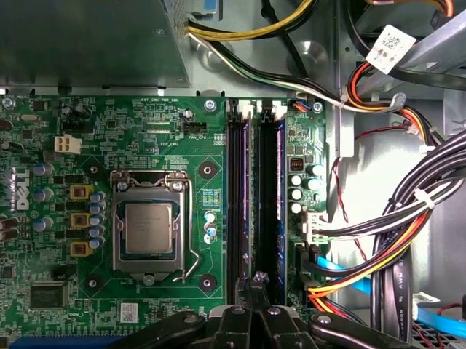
Pulling the silver square processor to centre it in the picture: is the leading edge its right or left side?
Answer:
right
Working rightmost-first in the camera view, which should be grasped before the other, the silver square processor or the white tag located at (394,43)?
Answer:
the white tag
Does a leftward nudge carry the green circuit board located at (62,287) away from the centre or toward the centre of the image?
Answer:
away from the centre
Under the convention that brightness falls off with distance from the lens in a depth image, which object shows up more brightly, the white tag located at (394,43) or the silver square processor?
Answer:
the white tag
